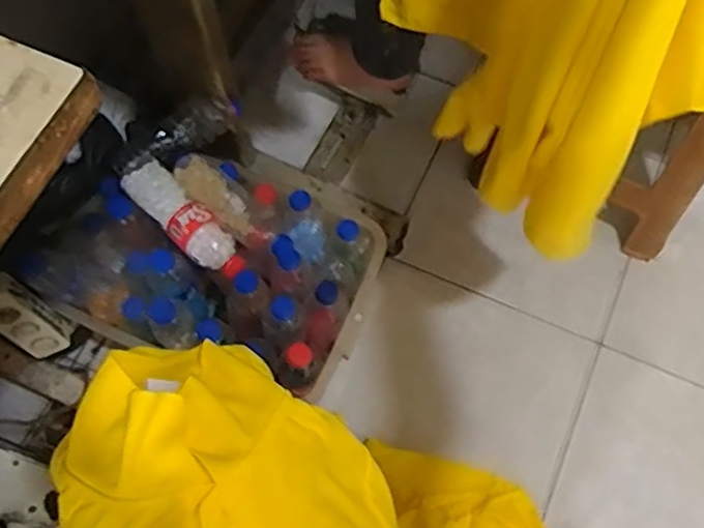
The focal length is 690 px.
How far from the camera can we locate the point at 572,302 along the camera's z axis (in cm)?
119.3

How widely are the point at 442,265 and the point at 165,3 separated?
2.046 ft

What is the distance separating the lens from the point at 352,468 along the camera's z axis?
0.62 metres

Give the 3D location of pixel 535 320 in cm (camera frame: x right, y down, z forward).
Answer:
(29.6, 9.1, 111.0)

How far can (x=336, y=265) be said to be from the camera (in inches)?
39.86

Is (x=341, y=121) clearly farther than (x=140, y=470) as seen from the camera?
Yes

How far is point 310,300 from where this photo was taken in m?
0.99

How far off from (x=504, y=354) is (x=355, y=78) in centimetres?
56.2

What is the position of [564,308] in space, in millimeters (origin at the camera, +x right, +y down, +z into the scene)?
(368, 76, 1193)

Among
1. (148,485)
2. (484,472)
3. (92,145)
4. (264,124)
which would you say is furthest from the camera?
(264,124)

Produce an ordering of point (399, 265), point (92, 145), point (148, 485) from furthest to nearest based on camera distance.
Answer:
point (399, 265)
point (92, 145)
point (148, 485)

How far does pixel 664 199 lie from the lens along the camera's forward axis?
3.504ft

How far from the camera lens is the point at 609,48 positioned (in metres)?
0.54

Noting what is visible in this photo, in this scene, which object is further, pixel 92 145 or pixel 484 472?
pixel 484 472

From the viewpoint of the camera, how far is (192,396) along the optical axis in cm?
55.8

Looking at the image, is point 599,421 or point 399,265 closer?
point 599,421

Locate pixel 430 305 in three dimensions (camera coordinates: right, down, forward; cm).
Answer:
(13.1, 7.0, 115.7)

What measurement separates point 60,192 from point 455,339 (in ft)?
2.10

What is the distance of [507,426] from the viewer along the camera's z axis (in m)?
1.09

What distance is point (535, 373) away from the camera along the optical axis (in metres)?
1.09

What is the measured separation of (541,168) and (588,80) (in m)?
0.10

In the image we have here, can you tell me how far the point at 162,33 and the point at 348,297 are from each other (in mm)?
516

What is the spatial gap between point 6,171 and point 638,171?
111.0 centimetres
